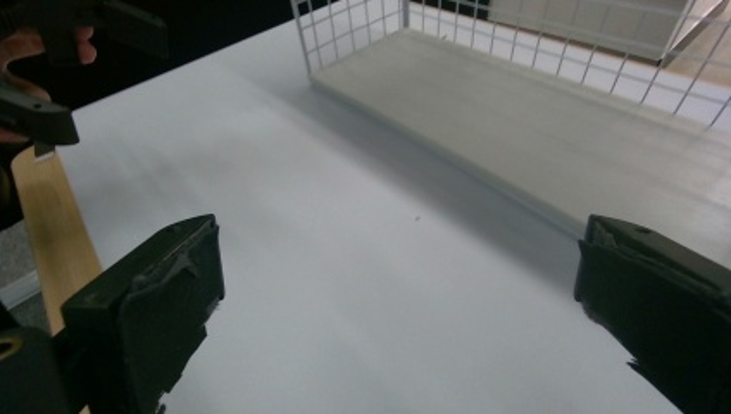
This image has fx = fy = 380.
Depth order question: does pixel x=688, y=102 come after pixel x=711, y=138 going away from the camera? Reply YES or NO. YES
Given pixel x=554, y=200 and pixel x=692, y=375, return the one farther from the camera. pixel x=554, y=200
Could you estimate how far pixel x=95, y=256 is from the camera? 29.7 cm
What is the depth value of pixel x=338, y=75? 40.9 cm
